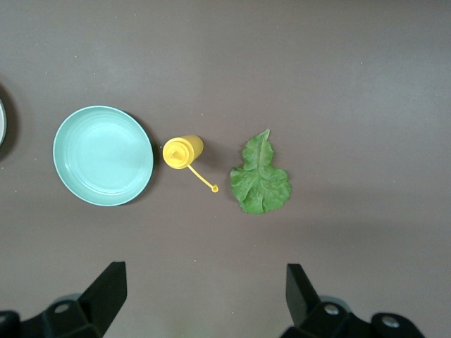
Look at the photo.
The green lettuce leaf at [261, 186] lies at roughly 549 mm from the camera.
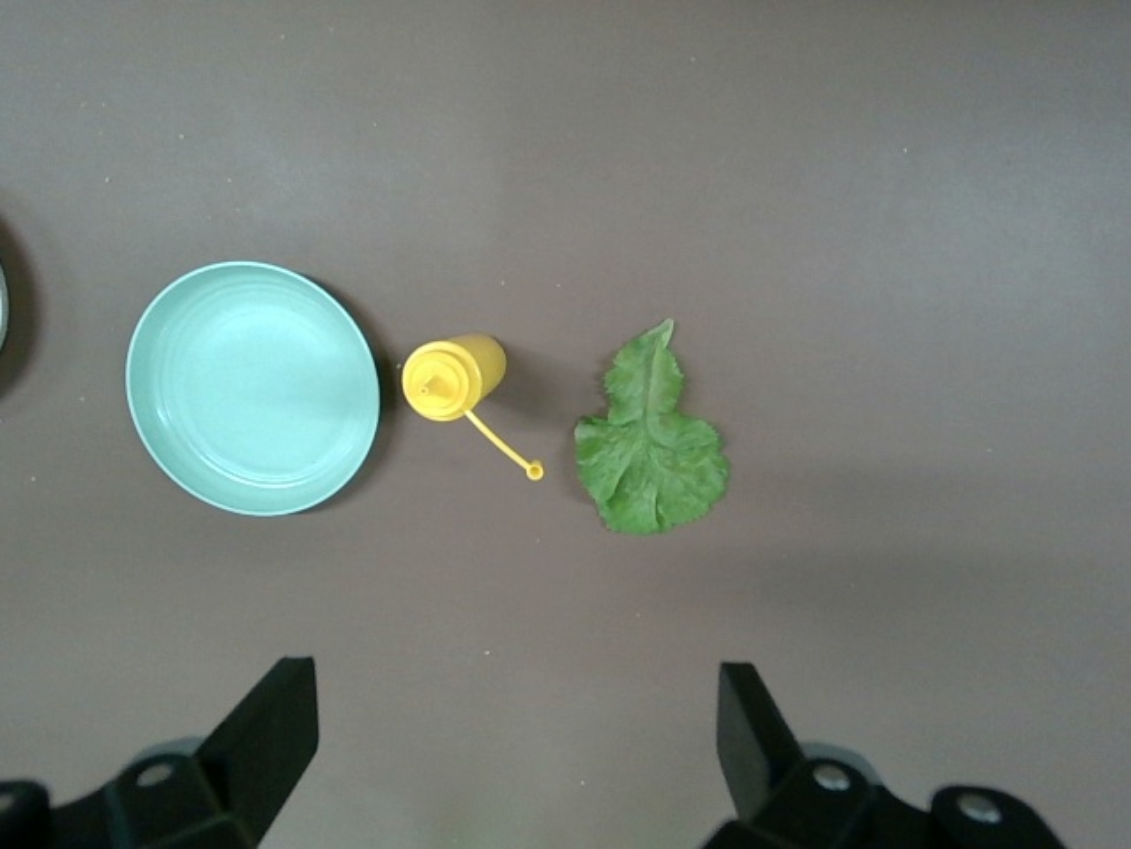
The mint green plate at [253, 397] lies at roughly 547 mm from the camera.
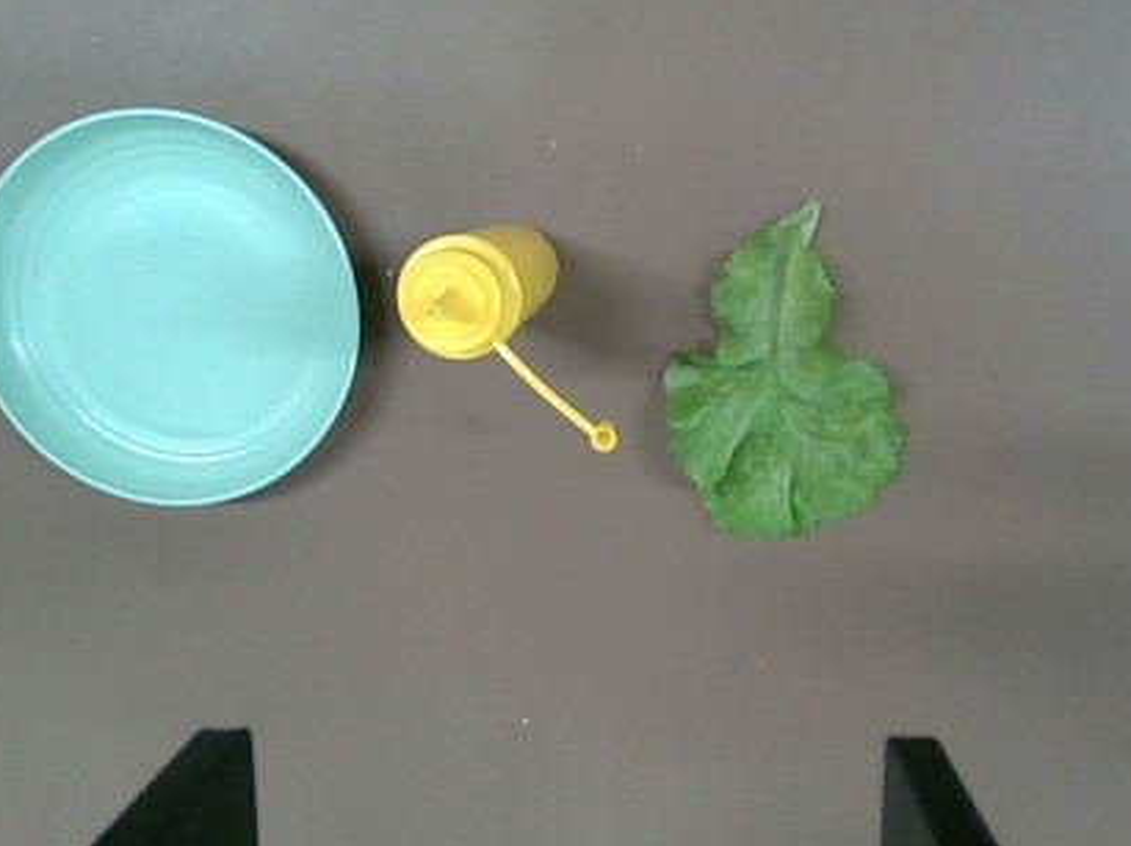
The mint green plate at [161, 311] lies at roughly 547 mm from the camera.
